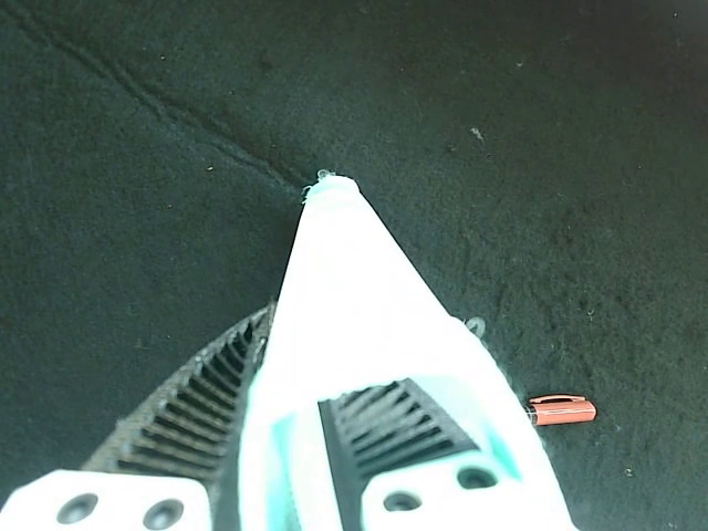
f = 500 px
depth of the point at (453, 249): 248 mm.
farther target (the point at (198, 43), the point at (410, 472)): The point at (198, 43).
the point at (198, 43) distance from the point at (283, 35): 45 mm.
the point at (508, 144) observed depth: 250 mm.
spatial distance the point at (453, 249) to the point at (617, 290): 80 mm.
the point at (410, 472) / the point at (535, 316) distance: 187 mm.
